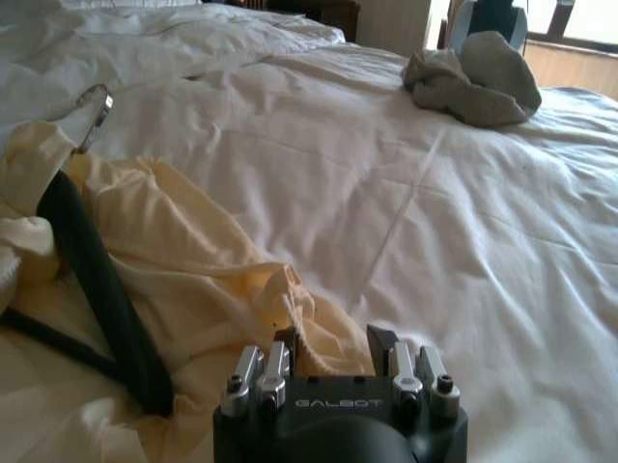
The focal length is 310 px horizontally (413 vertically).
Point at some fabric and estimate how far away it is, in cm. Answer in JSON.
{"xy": [460, 81], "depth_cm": 75.6}
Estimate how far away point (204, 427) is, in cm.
21.1
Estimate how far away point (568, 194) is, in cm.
49.2
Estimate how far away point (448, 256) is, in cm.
35.8
